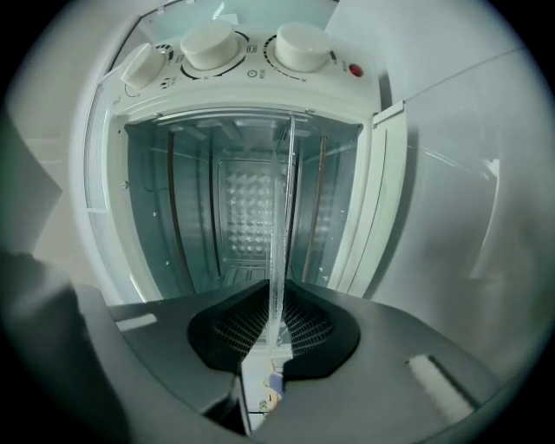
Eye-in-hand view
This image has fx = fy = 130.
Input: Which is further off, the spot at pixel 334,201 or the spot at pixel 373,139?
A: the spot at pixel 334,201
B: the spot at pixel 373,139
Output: A: the spot at pixel 334,201
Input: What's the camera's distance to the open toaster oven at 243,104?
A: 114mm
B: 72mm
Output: B: 72mm
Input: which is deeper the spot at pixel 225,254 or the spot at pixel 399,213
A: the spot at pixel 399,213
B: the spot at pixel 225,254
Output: B: the spot at pixel 225,254
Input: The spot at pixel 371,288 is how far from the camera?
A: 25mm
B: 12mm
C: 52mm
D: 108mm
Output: D: 108mm
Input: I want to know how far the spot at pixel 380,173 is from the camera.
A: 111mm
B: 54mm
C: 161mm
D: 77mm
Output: D: 77mm
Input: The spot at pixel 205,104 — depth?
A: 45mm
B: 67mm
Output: B: 67mm
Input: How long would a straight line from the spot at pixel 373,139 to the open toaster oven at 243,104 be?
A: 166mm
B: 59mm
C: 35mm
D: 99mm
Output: D: 99mm
